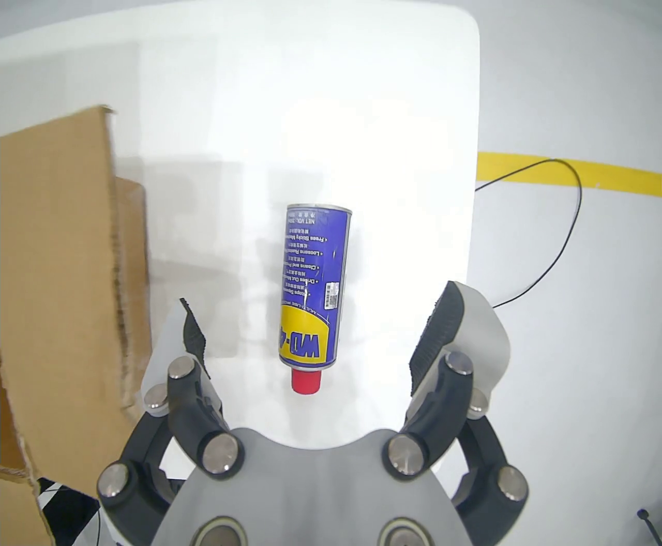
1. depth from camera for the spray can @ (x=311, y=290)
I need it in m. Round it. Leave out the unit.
0.24
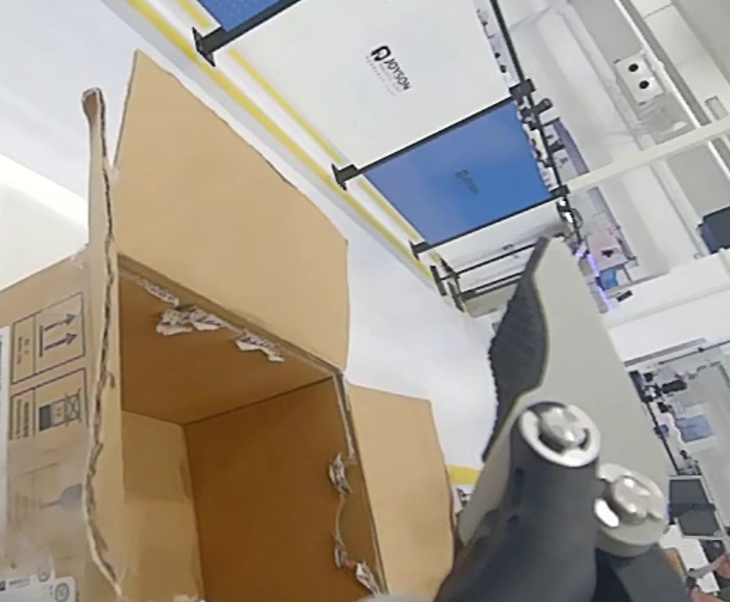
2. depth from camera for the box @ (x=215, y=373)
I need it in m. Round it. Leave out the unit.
0.52
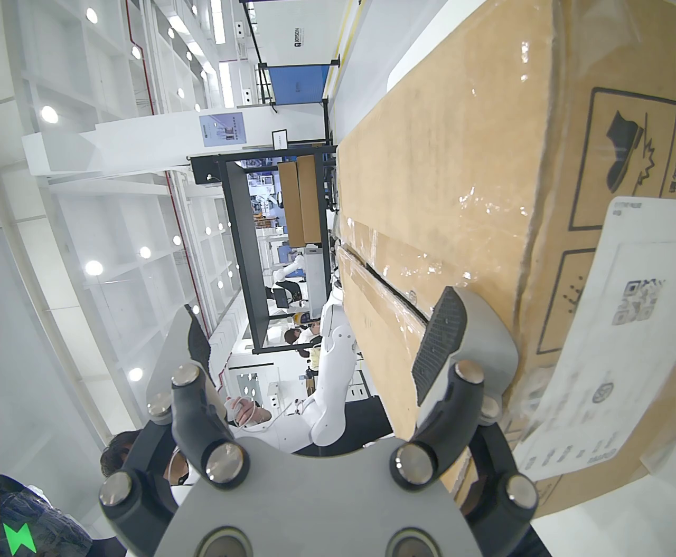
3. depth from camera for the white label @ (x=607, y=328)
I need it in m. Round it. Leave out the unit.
0.07
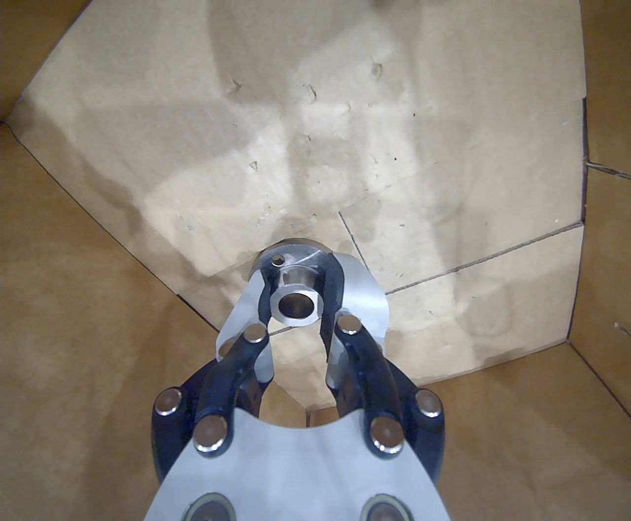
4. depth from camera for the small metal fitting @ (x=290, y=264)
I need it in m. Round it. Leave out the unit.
0.13
